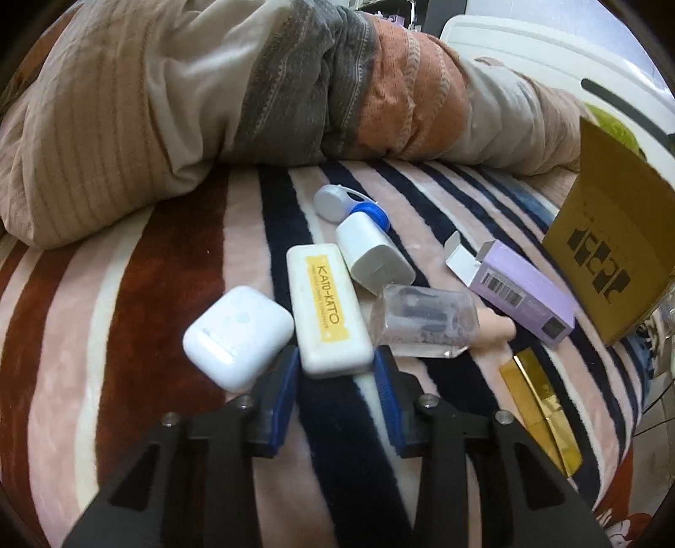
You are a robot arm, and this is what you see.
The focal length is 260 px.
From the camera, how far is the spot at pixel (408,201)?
9.6 inches
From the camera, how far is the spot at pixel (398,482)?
3.4 inches
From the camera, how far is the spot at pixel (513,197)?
12.5 inches
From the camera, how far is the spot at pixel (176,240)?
6.5 inches
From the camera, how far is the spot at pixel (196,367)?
4.3 inches
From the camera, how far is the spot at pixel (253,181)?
9.4 inches
